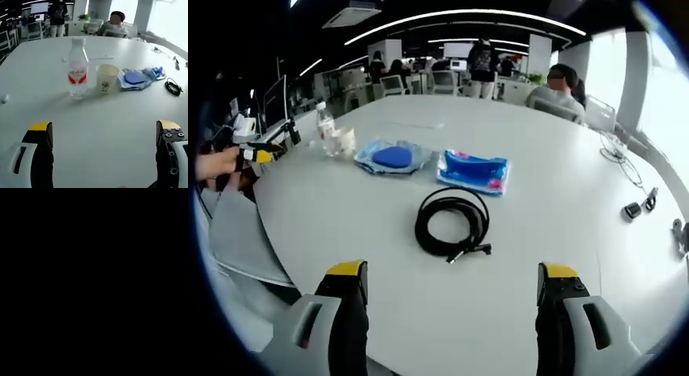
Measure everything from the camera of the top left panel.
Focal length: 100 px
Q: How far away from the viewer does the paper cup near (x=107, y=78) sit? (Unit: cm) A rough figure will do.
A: 28 cm, roughly.
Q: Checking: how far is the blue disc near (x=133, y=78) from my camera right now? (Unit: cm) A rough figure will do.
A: I'd say 40 cm.
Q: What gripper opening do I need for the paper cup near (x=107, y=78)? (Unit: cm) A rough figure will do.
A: I'd put it at 6 cm.
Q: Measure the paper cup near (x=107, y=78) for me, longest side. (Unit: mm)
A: Roughly 94 mm at its longest.
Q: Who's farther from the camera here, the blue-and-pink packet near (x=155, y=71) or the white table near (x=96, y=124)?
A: The blue-and-pink packet, by depth.
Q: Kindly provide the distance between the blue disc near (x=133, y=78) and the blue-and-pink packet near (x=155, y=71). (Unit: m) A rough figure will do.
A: Roughly 0.17 m.
